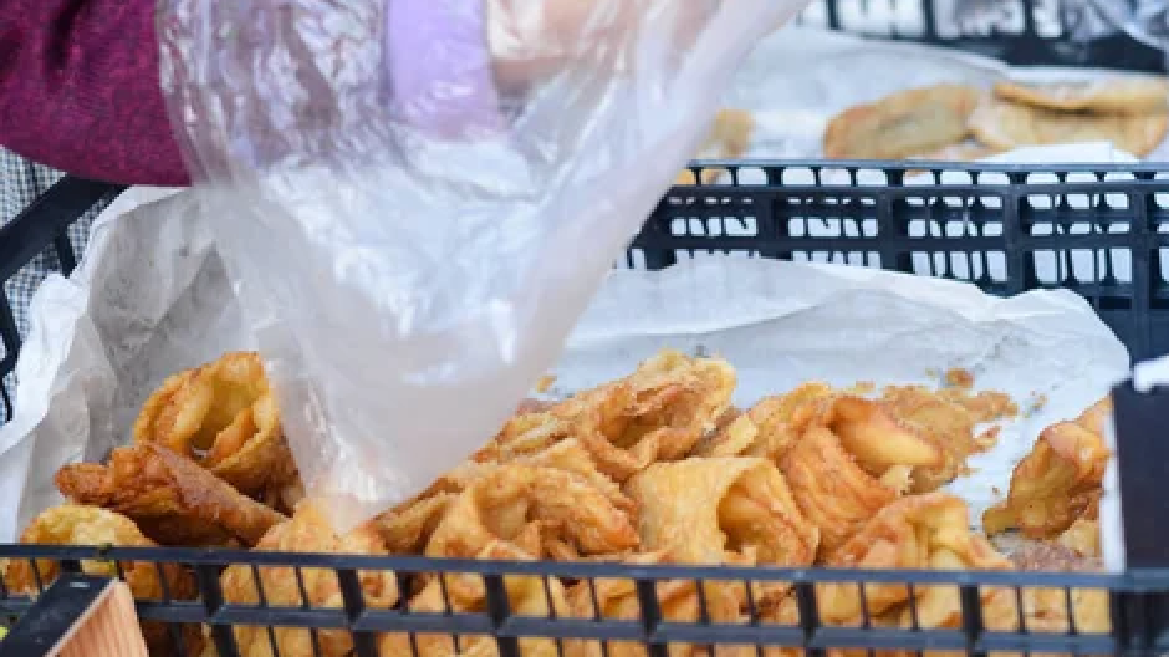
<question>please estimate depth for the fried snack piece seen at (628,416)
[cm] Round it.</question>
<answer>146 centimetres.</answer>
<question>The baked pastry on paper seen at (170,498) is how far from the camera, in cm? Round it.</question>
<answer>That's 140 centimetres.</answer>
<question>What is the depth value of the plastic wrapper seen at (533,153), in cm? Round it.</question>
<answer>Its depth is about 125 centimetres.</answer>
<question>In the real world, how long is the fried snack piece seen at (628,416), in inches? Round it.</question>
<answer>5 inches or so.</answer>
